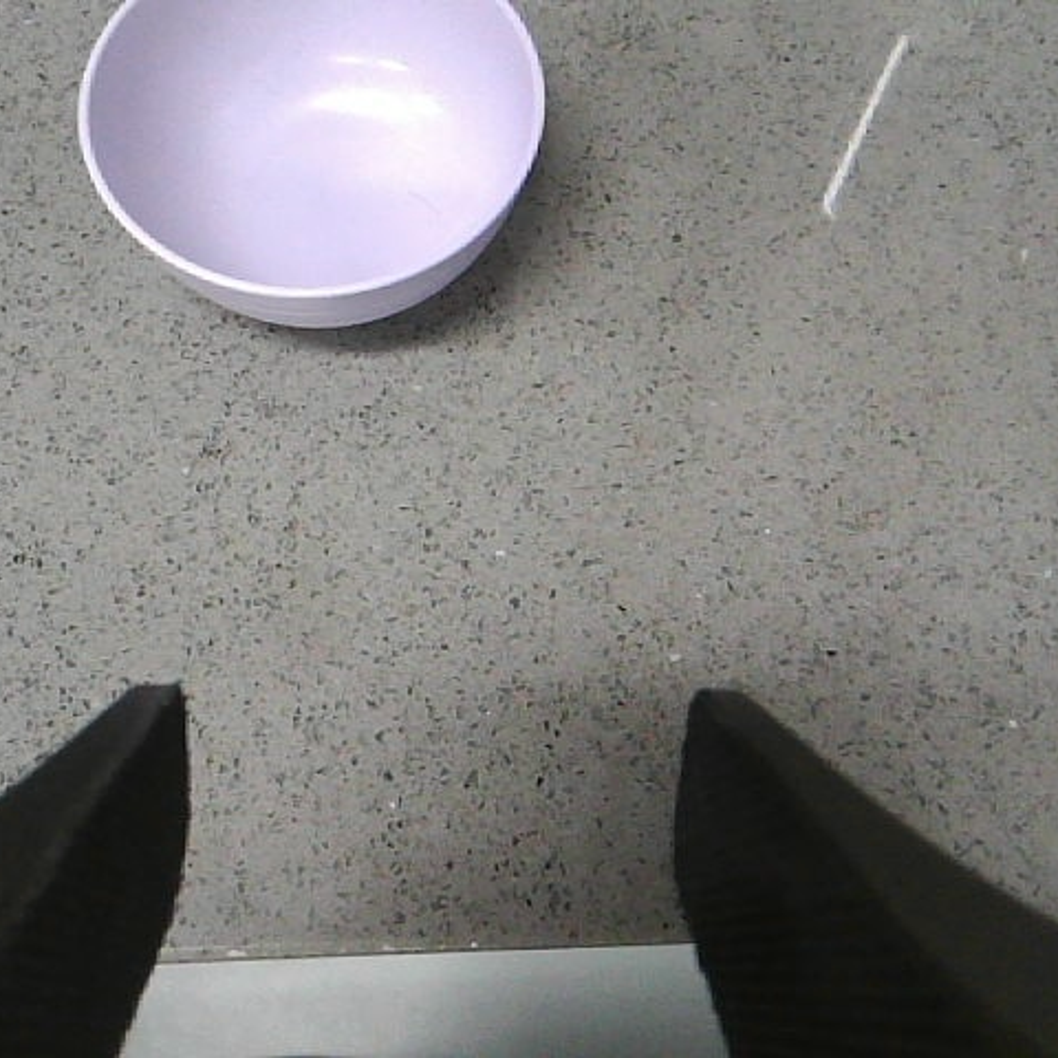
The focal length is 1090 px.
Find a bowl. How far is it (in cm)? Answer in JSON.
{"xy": [314, 144], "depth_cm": 36.3}
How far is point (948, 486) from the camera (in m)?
0.332
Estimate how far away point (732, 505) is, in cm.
33.0
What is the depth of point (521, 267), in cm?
35.8
